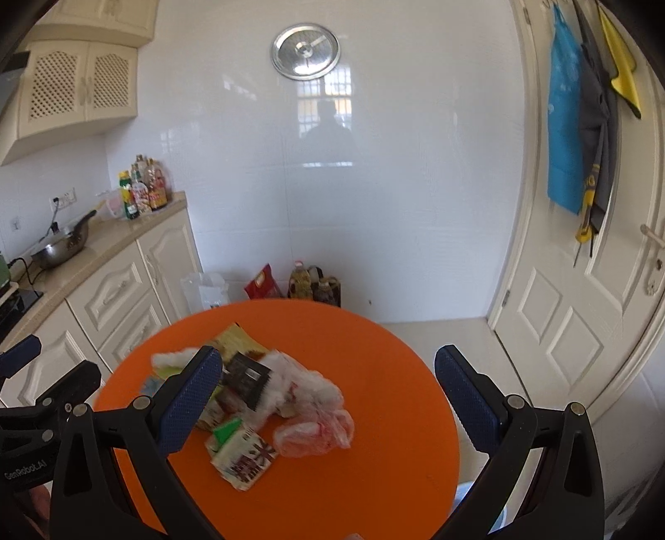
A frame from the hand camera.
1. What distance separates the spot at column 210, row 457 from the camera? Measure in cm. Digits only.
23.4
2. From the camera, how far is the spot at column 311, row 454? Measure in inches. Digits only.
9.5
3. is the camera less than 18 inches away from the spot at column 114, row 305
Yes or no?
No.
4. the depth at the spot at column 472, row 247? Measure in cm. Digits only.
126.0
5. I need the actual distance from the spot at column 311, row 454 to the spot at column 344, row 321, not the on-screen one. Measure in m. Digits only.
0.271
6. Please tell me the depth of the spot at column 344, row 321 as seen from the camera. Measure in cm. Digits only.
48.2
